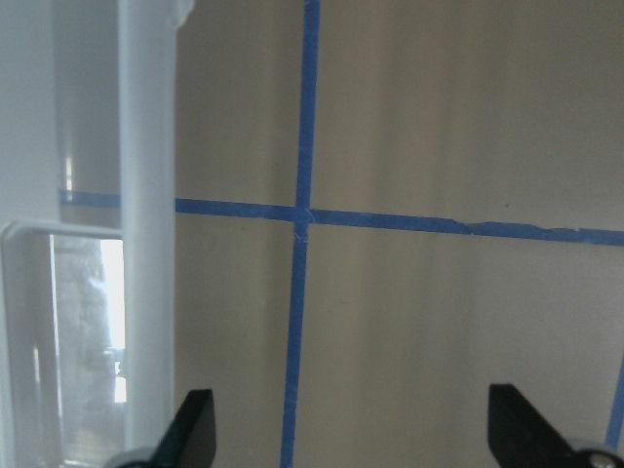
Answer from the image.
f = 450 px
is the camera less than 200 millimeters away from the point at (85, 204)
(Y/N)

N

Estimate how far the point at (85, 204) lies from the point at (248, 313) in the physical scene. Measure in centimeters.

14 centimeters

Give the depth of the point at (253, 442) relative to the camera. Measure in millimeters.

349 millimeters

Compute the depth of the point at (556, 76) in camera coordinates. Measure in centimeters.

28 centimeters

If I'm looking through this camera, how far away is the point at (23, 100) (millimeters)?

305 millimeters

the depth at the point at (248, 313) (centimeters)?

33 centimeters

